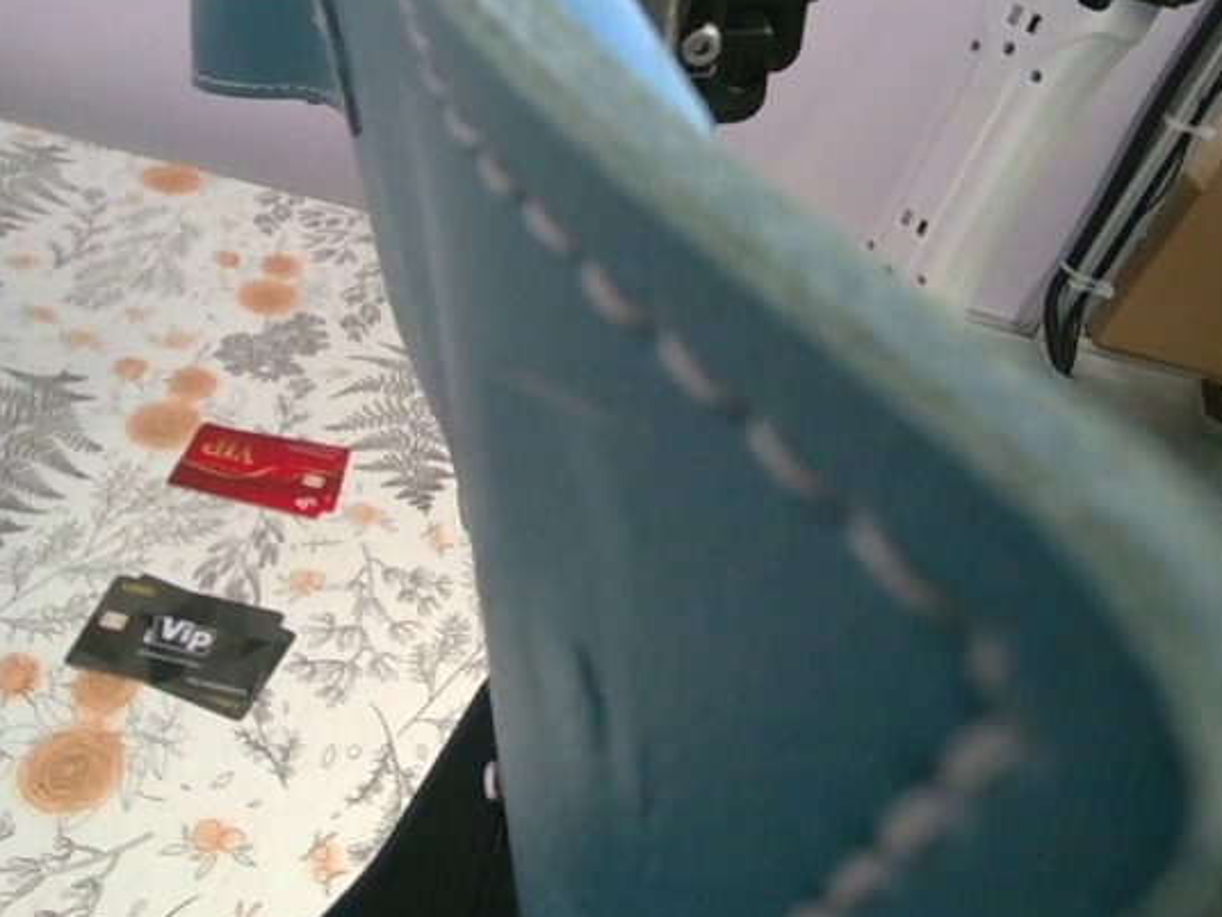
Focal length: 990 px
If the camera panned right, would the black card near (x=176, y=639)'s distance from the centre of the view grow? yes
The black card near (x=176, y=639) would linger in the frame longest under a pan in which direction, left or right? left
